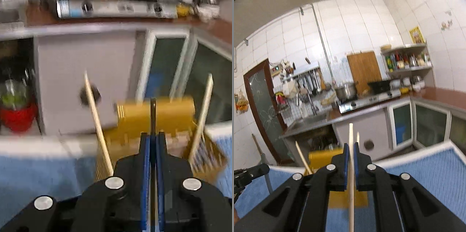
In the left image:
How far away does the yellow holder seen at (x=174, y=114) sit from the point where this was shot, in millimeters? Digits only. 277
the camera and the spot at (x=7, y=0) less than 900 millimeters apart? no
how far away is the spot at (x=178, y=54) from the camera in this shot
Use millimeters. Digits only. 1328
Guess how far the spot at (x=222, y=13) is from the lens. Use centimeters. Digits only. 156.8
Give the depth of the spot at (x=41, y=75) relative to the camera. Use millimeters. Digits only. 1053
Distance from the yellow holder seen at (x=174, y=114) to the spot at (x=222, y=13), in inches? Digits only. 68.1
